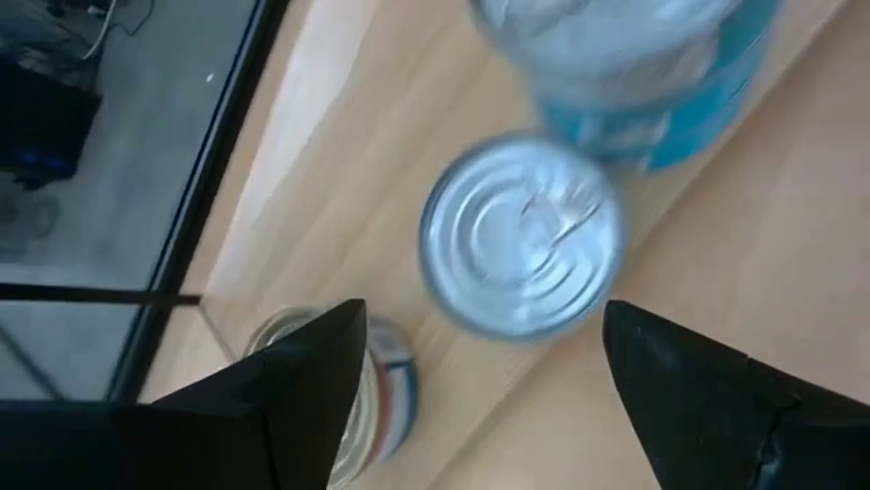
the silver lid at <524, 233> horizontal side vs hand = right
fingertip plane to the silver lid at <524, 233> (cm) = 6
